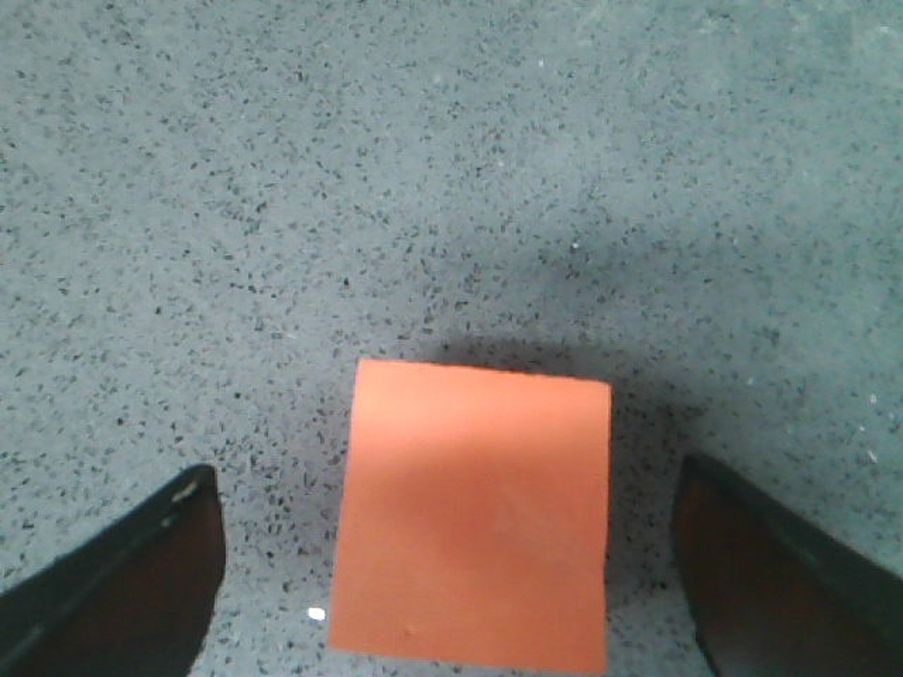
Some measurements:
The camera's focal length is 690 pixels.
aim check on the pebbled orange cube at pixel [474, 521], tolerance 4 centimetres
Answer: Yes
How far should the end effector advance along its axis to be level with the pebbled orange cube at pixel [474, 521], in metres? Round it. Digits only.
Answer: 0.03
